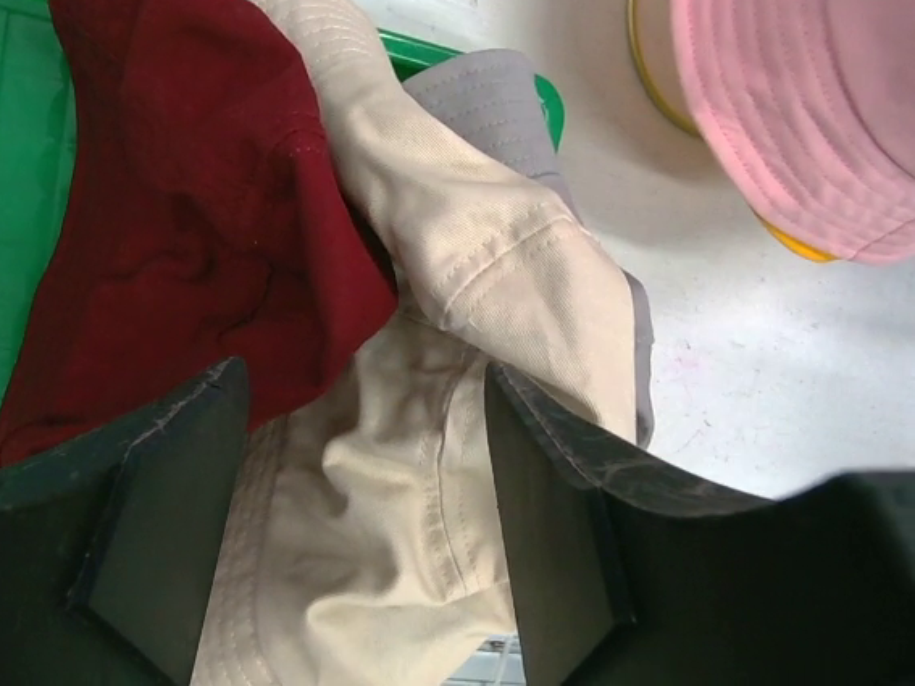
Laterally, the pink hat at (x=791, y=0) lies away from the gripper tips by 0.145 m right.
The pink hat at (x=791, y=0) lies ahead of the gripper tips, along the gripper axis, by 0.139 m.
